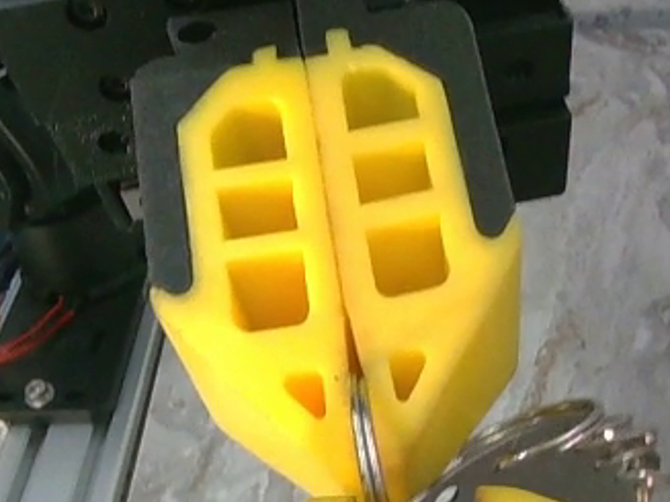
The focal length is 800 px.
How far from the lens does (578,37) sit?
0.632m

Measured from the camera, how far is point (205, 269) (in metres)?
0.108

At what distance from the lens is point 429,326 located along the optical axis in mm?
102

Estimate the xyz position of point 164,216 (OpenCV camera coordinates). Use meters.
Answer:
(-0.023, -0.005, 0.112)

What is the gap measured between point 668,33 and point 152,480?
0.521 metres

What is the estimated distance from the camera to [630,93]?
1.873 ft

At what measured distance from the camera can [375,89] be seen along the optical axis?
0.387 ft

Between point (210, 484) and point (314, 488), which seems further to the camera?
point (210, 484)

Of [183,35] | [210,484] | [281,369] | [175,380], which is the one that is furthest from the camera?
[175,380]

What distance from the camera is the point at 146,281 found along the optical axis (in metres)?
0.460

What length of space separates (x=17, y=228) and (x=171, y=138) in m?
0.313

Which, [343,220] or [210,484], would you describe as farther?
[210,484]

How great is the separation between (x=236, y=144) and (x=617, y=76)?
1.755 ft

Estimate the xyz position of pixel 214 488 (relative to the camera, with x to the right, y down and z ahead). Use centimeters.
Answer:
(-5.4, 10.7, 37.1)

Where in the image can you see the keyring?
(363, 441)

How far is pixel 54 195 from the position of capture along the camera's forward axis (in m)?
0.379

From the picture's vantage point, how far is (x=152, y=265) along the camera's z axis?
10.9cm

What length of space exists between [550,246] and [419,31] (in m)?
0.365
